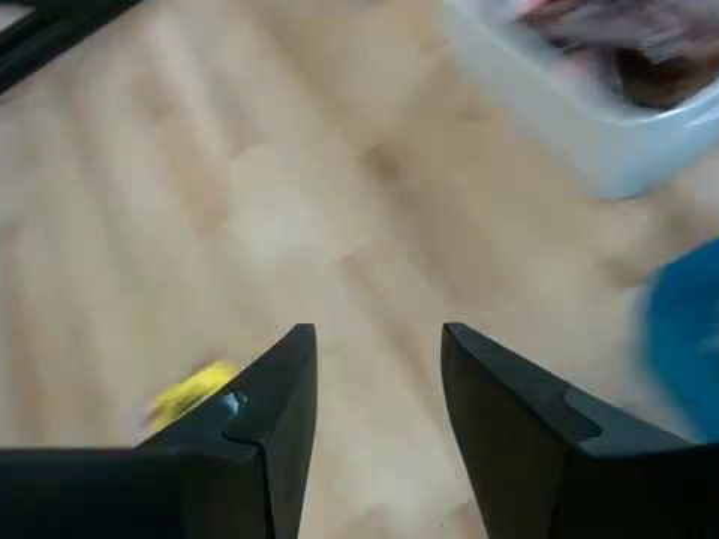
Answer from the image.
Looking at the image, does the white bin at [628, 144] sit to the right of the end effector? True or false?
true
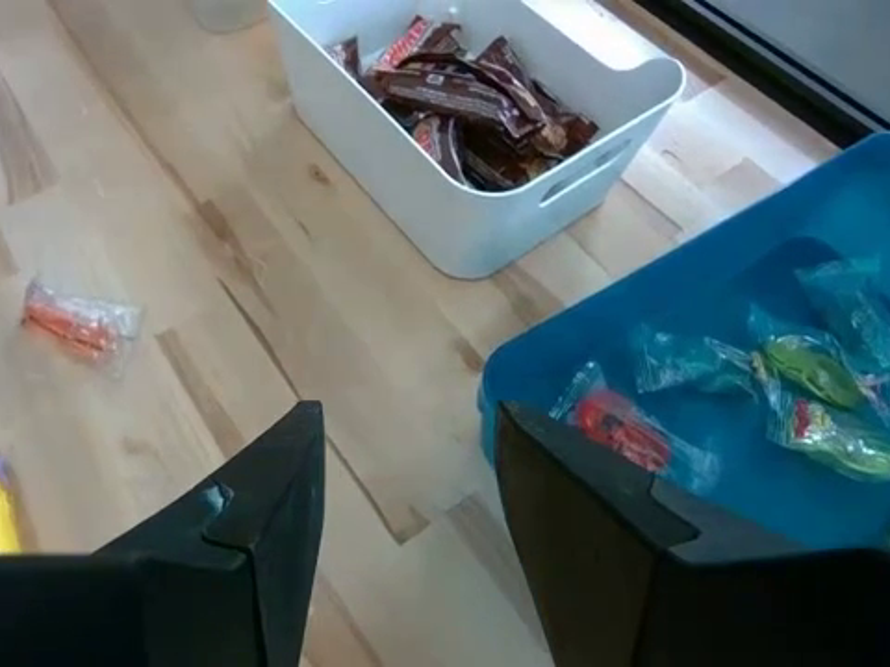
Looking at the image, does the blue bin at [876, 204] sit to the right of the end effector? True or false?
true
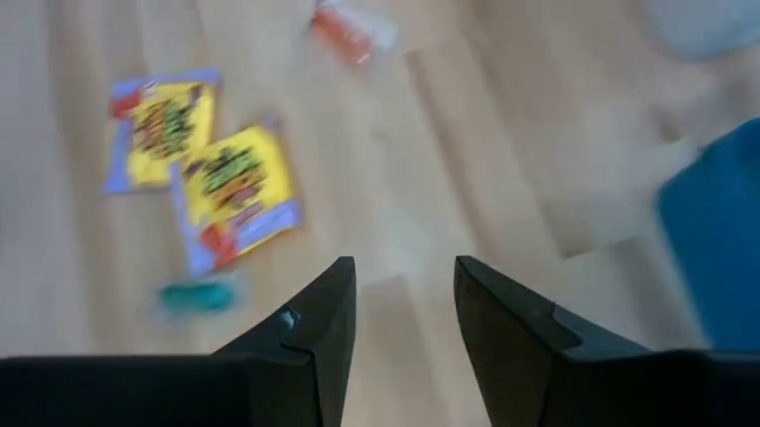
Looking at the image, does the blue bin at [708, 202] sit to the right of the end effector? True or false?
true
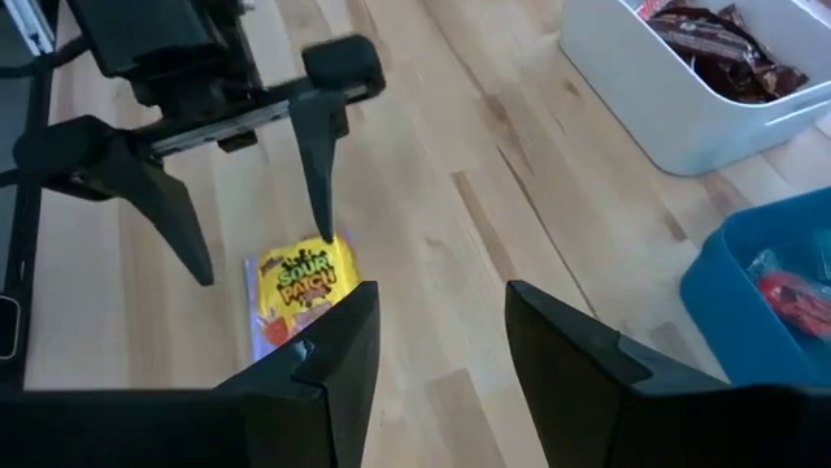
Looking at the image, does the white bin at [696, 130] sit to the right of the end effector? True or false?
true
